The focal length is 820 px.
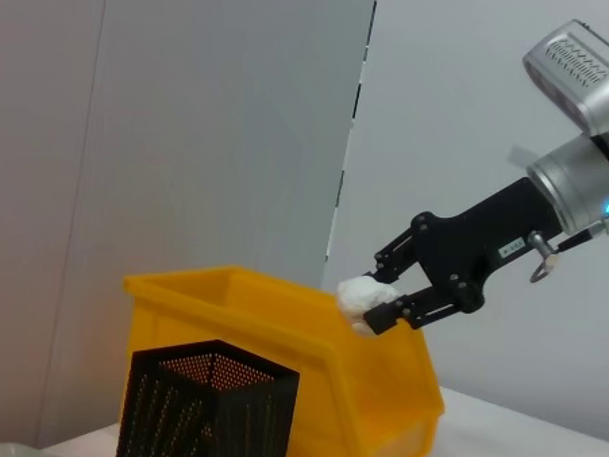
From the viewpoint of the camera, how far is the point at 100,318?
0.658 m

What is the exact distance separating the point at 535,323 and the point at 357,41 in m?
0.365

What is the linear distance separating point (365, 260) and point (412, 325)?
37.2 cm

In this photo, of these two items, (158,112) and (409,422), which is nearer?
(409,422)

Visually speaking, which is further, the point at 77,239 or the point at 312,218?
the point at 312,218

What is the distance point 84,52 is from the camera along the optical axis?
585 mm

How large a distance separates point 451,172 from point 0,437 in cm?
53.3

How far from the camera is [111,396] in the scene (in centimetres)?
68.8

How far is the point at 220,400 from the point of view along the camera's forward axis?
1.426ft

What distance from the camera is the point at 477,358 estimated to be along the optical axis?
90.8 cm

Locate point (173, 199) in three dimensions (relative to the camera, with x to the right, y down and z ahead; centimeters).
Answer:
(-11.1, -2.5, 70.1)

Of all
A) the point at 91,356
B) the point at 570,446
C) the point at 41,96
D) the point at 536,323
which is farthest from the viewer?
the point at 536,323

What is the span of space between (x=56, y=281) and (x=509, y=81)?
20.53 inches

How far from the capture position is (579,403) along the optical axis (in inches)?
34.15

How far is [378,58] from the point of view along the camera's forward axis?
93.0cm

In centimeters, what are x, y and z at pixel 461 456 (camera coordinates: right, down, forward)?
(13.4, 19.5, 70.7)

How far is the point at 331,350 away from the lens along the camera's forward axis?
1.703 feet

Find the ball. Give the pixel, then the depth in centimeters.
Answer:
[365,299], 58.3 centimeters
